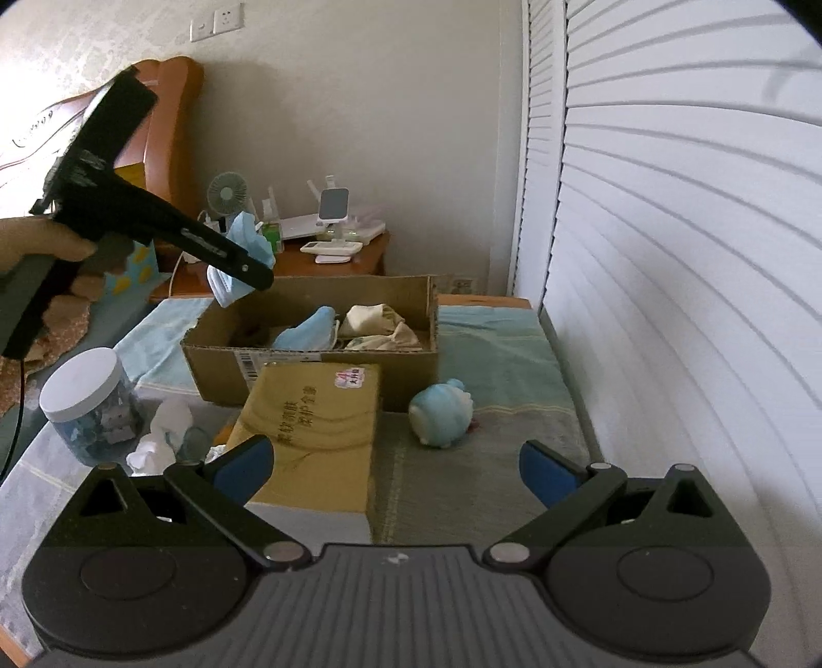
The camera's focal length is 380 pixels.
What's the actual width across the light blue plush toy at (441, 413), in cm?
5.1
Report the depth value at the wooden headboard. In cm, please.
74.5
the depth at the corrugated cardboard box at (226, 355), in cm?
30.0
